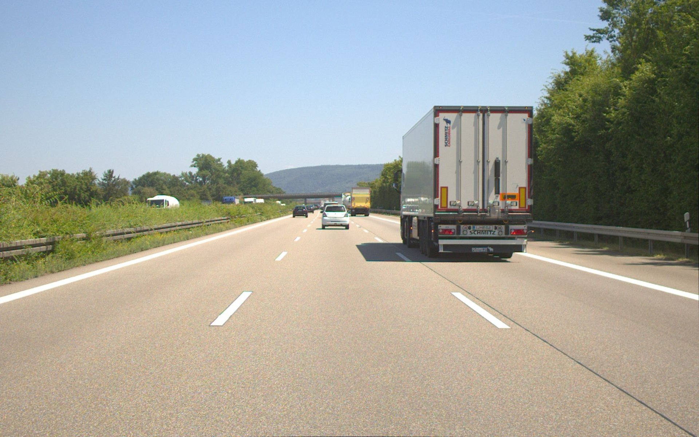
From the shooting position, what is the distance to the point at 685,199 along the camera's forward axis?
44.6 metres

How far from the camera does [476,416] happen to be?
8997 mm

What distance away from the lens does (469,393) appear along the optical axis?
32.9ft

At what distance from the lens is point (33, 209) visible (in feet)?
95.2

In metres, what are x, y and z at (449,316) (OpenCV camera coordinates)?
(1.38, 1.38, 16.87)

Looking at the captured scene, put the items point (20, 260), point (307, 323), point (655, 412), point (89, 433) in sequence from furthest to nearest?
1. point (20, 260)
2. point (307, 323)
3. point (655, 412)
4. point (89, 433)

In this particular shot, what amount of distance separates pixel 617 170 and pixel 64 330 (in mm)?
41799

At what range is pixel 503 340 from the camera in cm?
1401

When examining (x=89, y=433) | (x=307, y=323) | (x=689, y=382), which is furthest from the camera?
(x=307, y=323)

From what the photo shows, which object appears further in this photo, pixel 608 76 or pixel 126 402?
pixel 608 76

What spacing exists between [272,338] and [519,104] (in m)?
18.6

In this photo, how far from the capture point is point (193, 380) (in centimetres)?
1068

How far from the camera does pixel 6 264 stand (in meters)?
24.1

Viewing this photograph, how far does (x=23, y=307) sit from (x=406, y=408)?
392 inches

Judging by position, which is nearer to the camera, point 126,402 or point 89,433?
point 89,433

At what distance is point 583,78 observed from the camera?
65418mm

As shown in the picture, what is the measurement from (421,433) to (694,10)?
3834 cm

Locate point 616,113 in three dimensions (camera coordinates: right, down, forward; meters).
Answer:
(11.22, -4.18, 51.93)

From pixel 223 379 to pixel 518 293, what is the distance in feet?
36.7

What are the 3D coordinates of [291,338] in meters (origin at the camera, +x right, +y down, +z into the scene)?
(-0.63, 1.40, 14.16)

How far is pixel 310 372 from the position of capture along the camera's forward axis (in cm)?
1123

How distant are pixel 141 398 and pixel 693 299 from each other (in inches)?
493

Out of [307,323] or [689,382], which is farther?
[307,323]
